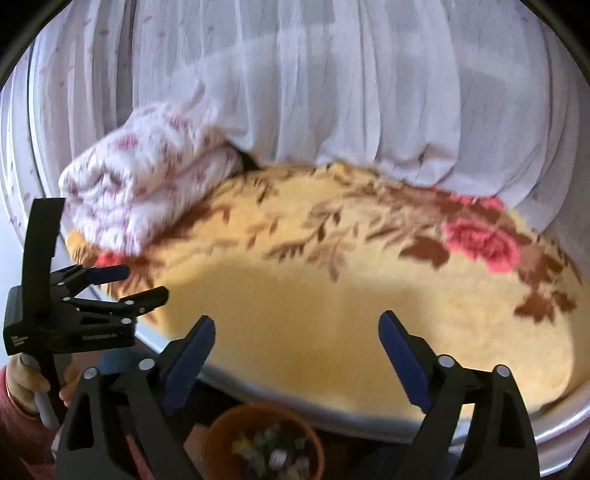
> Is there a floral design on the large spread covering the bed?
Yes, it has a floral design.
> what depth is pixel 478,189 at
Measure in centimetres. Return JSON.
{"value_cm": 48.0}
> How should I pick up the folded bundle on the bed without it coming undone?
Support it from underneath
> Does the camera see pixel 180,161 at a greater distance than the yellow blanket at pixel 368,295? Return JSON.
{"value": true}
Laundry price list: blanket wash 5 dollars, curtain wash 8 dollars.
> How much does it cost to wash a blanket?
5 dollars
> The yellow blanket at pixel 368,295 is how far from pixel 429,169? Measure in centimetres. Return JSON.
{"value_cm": 49.5}
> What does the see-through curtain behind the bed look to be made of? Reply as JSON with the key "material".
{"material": "thin sheer fabric"}
